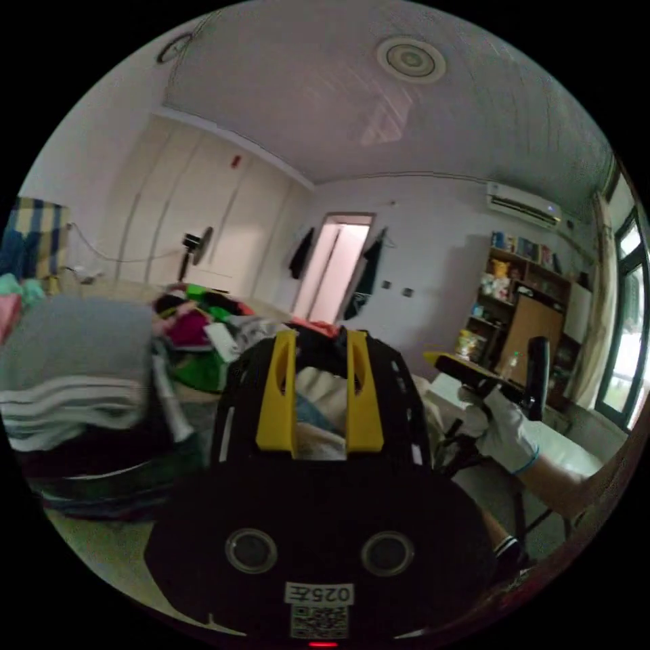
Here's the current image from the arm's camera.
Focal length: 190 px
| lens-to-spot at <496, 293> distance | 4.1 ft |
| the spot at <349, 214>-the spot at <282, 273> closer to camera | the spot at <349, 214> |
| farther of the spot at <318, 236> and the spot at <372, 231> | the spot at <318, 236> |
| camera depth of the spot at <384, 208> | 6.8 ft |
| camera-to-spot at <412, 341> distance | 6.2 ft |
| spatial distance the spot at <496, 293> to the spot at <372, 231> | 5.2 ft |
